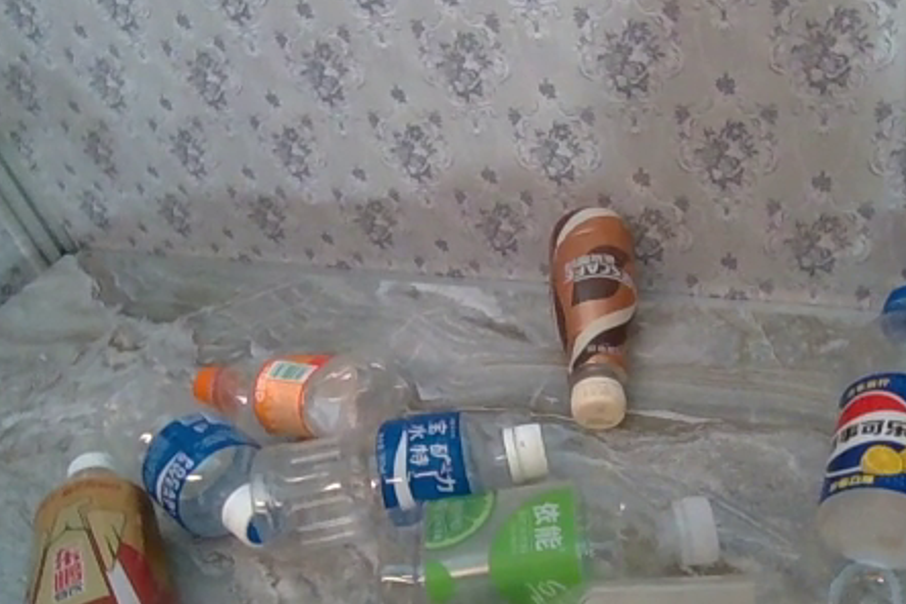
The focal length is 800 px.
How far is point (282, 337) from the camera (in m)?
0.631
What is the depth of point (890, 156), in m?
0.469
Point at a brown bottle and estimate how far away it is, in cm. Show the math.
Location: (594, 264)
Endpoints: (556, 317), (633, 317)
Span in pixels = 633 - 556 = 77 px
Real span ≈ 4.9 cm
Distance from the camera = focal length · real span / span in pixels = 800 · 4.9 / 77 = 50.9 cm
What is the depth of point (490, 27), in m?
0.513
